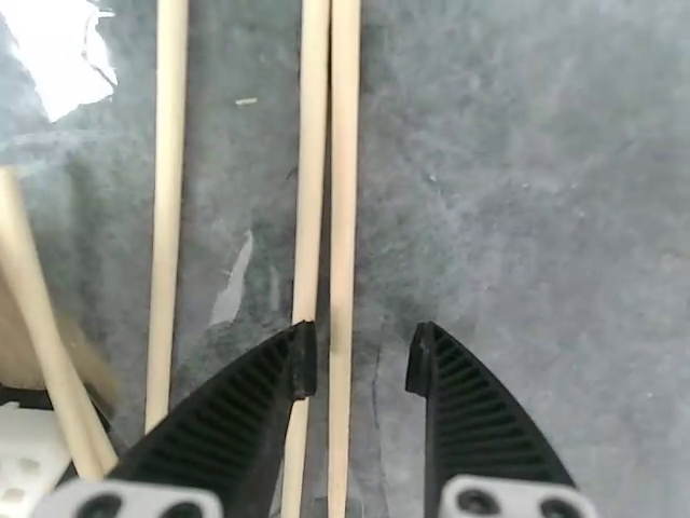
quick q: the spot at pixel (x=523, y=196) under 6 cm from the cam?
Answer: no
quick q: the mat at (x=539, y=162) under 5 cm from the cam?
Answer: no
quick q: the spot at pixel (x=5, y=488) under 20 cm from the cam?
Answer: yes
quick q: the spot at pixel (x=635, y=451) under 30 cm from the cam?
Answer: yes
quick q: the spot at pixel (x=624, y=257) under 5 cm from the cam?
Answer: no
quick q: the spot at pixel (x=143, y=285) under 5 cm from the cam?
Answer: no
